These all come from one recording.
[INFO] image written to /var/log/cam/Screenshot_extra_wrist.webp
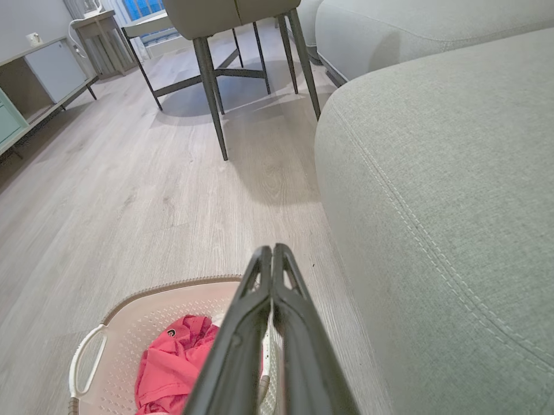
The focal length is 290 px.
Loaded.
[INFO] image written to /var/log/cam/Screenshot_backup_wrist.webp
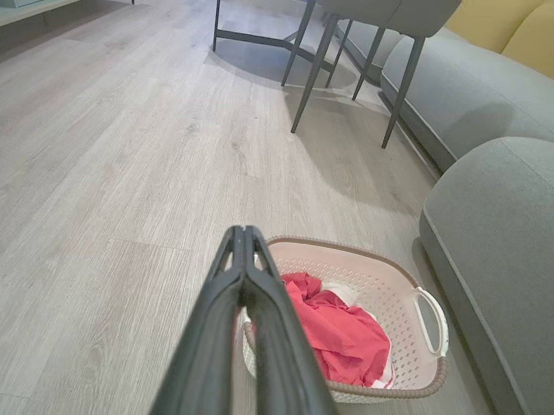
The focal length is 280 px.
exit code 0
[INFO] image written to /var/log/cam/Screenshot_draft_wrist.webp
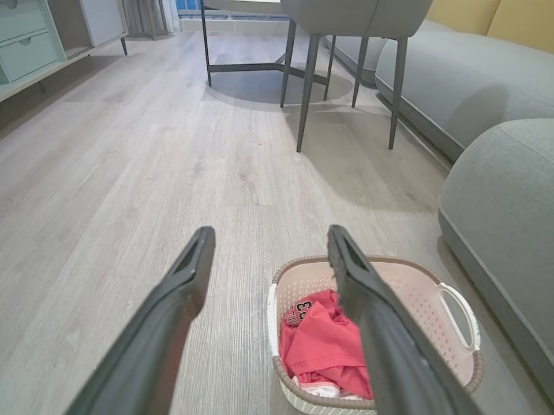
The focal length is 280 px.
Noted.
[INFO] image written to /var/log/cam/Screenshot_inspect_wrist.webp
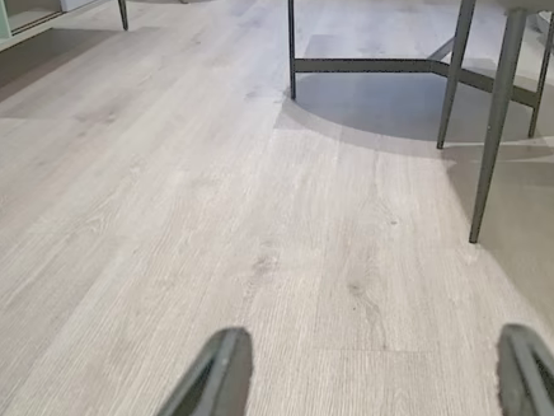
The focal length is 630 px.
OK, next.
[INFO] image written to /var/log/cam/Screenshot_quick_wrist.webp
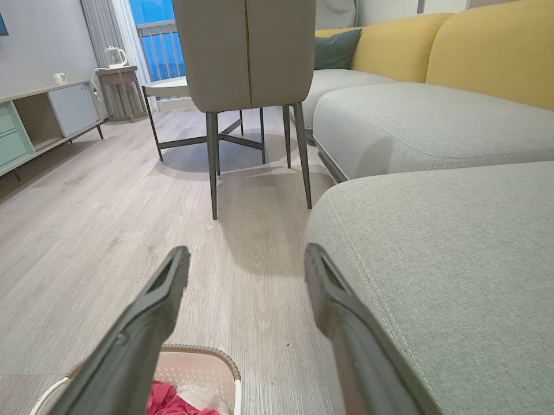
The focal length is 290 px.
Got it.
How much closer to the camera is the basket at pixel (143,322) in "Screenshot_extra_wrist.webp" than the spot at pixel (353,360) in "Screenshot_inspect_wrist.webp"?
32.2 centimeters
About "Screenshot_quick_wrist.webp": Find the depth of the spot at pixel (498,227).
~37.4 centimeters
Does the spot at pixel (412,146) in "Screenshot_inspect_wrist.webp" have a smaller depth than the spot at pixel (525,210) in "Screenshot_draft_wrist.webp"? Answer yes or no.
No
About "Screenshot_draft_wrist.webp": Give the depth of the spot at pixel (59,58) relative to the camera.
~137.1 centimeters
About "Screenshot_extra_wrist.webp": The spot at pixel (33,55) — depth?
~169.8 centimeters
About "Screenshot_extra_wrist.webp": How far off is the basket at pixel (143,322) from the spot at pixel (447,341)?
~49.0 centimeters
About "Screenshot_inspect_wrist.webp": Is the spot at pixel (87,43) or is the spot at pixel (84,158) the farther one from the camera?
The spot at pixel (87,43)
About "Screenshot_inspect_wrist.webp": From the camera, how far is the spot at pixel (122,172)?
~142.7 centimeters
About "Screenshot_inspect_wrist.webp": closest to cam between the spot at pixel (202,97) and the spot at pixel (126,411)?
The spot at pixel (126,411)
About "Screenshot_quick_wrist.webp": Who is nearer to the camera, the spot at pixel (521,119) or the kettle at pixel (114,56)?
The spot at pixel (521,119)
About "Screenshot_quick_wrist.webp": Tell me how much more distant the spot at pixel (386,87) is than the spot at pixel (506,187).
~75.2 centimeters
